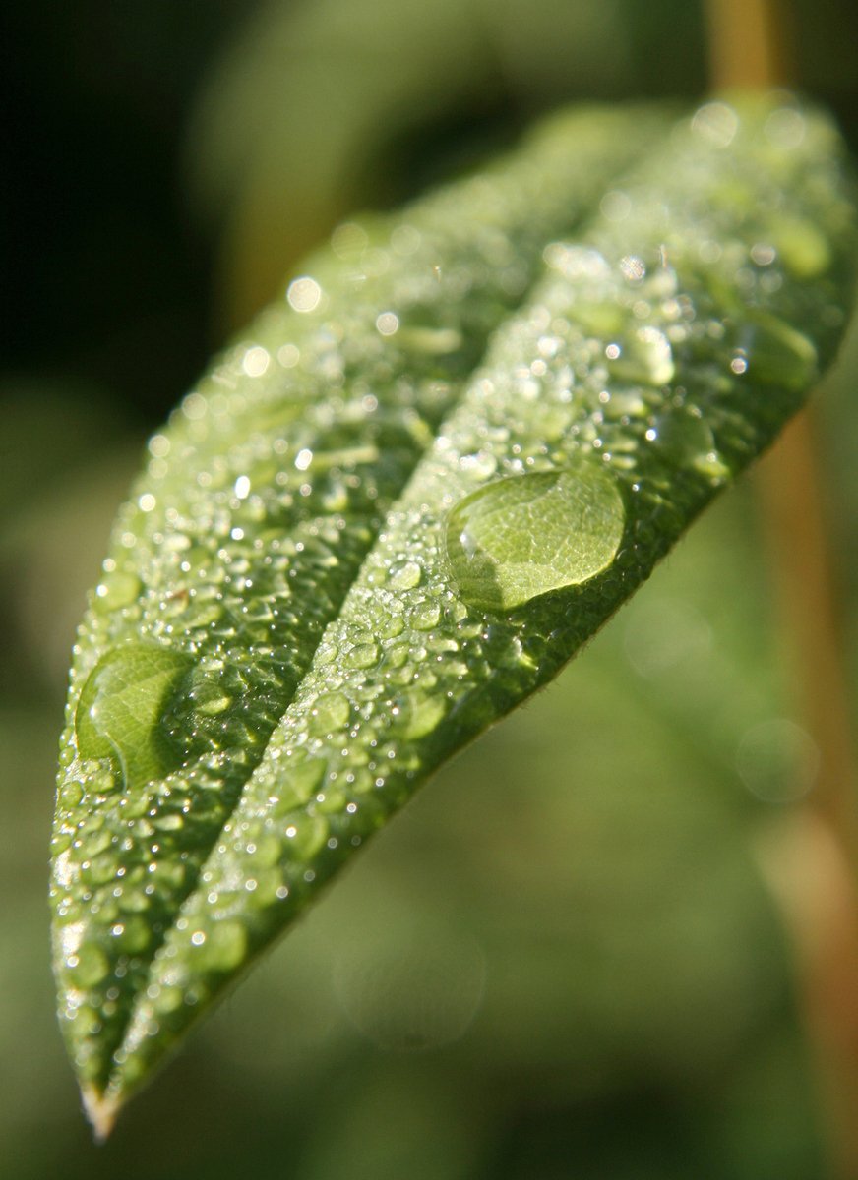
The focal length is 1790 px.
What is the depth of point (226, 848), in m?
0.051
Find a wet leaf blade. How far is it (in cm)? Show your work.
Pixel: (272, 542)
Edge pixels: (66, 1037), (562, 117)
Span in pixels = √((562 − 66)² + (1037 − 117)²) = 1045 px
Physical span ≈ 3.5 cm
Distance = focal length × physical span / span in pixels = 1790 × 3.5 / 1045 = 6.0 cm
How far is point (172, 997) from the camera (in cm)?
4.8
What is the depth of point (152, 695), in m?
0.054
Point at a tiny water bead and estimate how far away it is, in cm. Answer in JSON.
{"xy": [534, 535], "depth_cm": 5.7}
